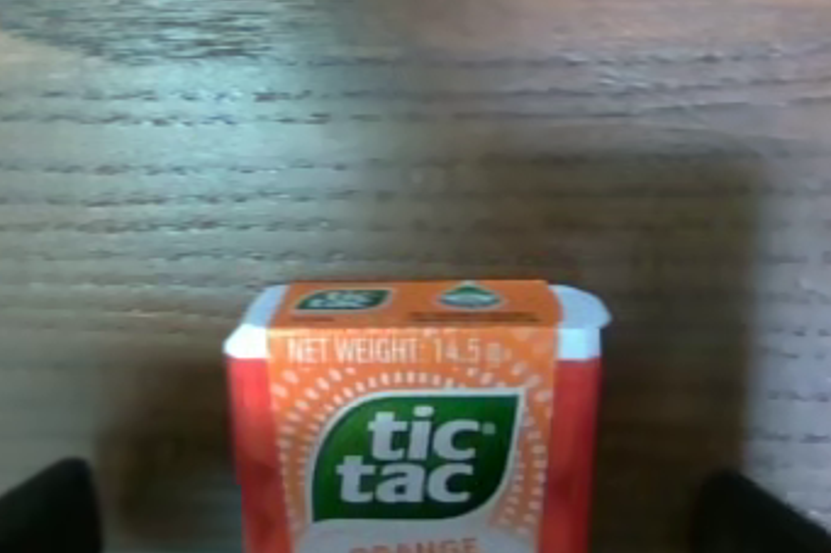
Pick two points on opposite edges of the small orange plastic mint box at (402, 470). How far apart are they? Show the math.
Real size ≈ 3.5 cm
Edges: (240, 470), (590, 470)
Size in the image = 590 - 240 = 350 px
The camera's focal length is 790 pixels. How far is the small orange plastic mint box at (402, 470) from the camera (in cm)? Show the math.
Distance from the camera = focal length * real size / size in the image = 790 * 3.5 / 350 = 7.9 cm
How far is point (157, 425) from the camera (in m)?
0.098
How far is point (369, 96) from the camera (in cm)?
8.8
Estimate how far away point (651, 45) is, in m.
0.086
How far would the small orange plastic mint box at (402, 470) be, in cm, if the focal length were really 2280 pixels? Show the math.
Distance from the camera = focal length * real size / size in the image = 2280 * 3.5 / 350 = 22.8 cm
